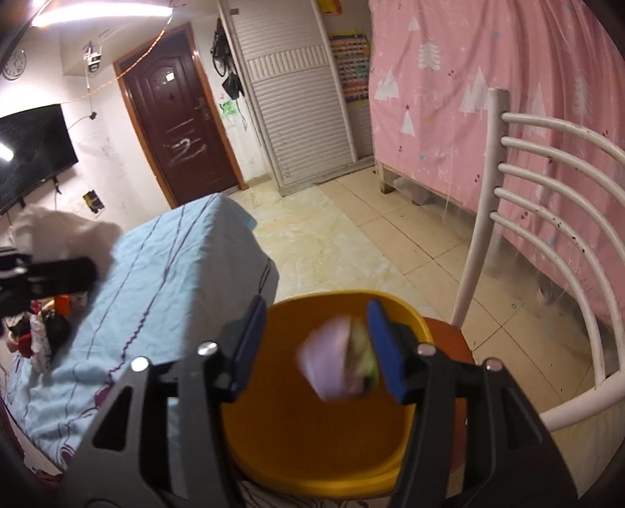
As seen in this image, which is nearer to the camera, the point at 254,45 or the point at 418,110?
the point at 418,110

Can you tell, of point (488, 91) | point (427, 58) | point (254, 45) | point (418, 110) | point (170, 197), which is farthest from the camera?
point (170, 197)

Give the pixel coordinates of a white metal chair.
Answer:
(547, 176)

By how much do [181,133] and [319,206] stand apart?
167.0 centimetres

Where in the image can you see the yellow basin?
(312, 430)

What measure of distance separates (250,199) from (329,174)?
0.78 metres

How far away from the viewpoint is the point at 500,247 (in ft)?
2.68

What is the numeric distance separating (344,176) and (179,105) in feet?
6.04

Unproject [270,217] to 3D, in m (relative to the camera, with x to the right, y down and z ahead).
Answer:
(-0.350, -0.224, 1.825)

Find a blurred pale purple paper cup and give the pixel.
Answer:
(332, 363)

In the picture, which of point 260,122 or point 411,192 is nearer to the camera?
point 411,192

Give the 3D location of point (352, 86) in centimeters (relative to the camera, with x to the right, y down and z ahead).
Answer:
(31.7, -139.1, 174.0)

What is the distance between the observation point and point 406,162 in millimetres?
1269

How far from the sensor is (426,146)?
107.5cm

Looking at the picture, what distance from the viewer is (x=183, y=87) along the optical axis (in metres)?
1.75

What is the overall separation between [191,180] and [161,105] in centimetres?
92.2

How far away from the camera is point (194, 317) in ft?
0.52

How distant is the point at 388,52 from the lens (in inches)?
39.93

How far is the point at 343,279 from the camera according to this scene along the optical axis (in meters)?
1.16

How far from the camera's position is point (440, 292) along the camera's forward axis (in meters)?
0.95
